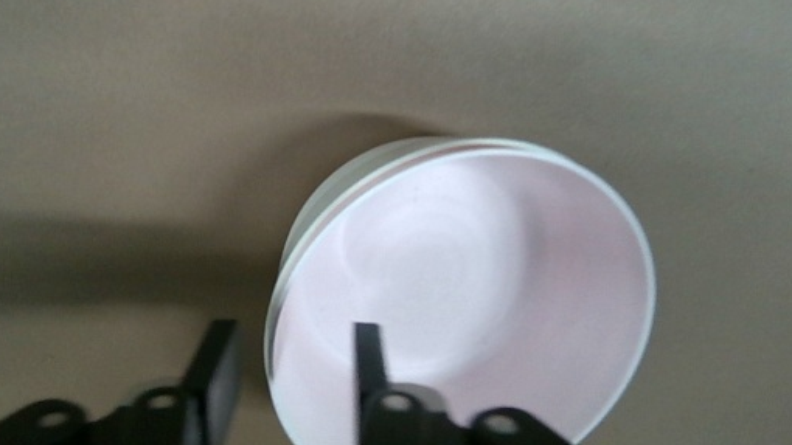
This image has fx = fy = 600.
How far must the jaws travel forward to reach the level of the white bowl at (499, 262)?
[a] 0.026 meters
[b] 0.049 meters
[b]
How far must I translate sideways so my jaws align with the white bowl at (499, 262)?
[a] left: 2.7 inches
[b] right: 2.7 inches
[b]
